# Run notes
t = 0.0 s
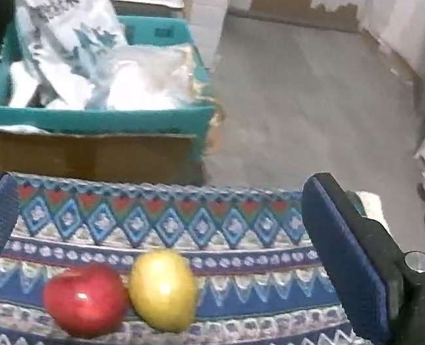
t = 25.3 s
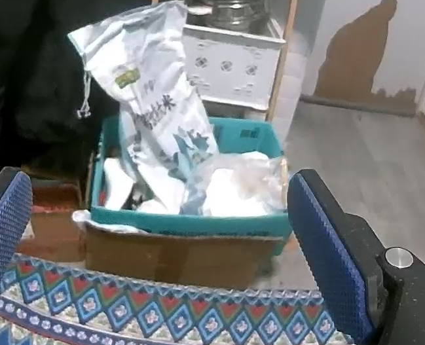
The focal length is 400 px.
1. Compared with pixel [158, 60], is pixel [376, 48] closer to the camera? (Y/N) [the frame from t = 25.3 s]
N
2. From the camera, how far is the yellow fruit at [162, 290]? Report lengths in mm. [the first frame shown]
346mm
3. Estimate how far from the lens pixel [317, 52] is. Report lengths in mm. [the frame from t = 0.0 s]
1618mm
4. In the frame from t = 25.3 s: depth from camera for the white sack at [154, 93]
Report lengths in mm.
694mm
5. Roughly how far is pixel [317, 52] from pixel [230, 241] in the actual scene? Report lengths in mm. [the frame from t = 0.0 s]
1369mm
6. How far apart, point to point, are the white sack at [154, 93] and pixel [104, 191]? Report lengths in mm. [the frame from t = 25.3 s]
195mm
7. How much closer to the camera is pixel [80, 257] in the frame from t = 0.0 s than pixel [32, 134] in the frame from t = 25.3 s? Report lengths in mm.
343mm
